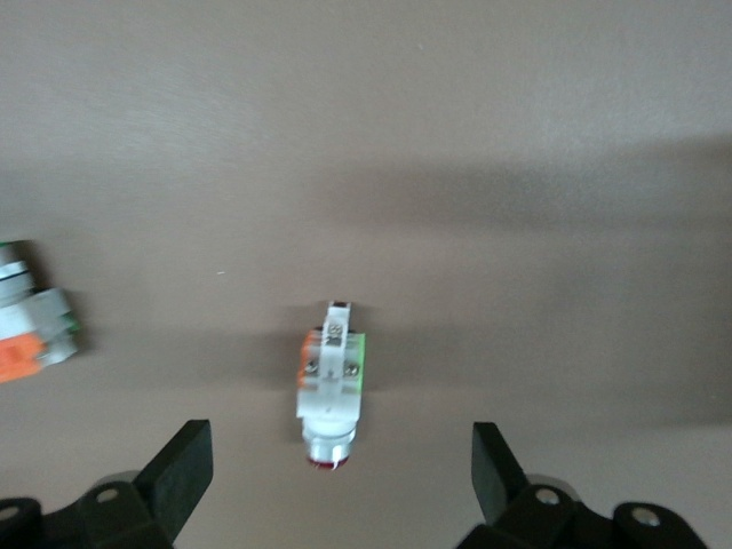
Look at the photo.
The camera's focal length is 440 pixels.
- narrower than 4.5 centimeters, the red button at (331,383)? Reply YES or NO.
= YES
- Tell me the actual length of the red button at (331,383). Answer in cm. Number only.
= 8.5
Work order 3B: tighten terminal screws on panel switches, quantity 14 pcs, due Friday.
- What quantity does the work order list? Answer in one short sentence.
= The work order lists a quantity of 14 pcs.
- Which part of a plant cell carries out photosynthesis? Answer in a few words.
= The chloroplast
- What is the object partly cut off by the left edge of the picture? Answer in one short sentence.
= It is a small white and grey part with an orange section and bits of green.
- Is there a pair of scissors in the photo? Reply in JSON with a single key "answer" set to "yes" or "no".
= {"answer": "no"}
- Distance of the orange-red block at (29,332) from the lens in cm? Number only.
= 20.3
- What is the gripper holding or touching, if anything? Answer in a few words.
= Nothing, the jaws are empty.
